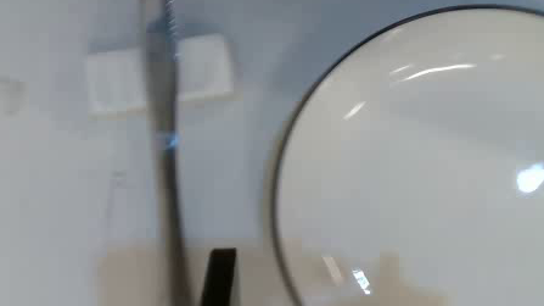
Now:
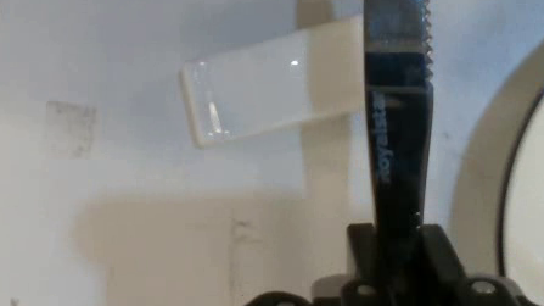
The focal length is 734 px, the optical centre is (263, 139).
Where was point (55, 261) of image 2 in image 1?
out of view
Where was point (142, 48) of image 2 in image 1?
[63, 44]
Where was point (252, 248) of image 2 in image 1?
[122, 190]
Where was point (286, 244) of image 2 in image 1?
[146, 189]
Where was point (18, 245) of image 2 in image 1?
out of view
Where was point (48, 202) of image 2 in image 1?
out of view
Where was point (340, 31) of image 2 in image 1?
[191, 44]
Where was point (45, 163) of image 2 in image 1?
out of view
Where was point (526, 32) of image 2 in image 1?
[319, 59]
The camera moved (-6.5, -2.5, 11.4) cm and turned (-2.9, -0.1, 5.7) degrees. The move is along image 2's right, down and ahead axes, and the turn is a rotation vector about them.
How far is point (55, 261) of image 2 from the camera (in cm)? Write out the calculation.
In image 1: out of view, so can't triangulate
Estimated depth: about 27.4 cm
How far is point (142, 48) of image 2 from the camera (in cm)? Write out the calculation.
In image 1: (63, 44)
Lens distortion: small
Without the rotation = (63, 44) rotated by (2.9, 0.1, -5.7) degrees = (53, 27)
Disparity in x = 53 - 142 = -89 px
Pixels from centre = 53 - 263 = -210 px
Depth = (focal length * move right - pixels from centre * move ahead) / disparity = (734 * (-6.5) - (-210) * 11.4) / (-89) = (-4771 - (-2394)) / (-89) = -2377 / (-89) = 26.7 cm
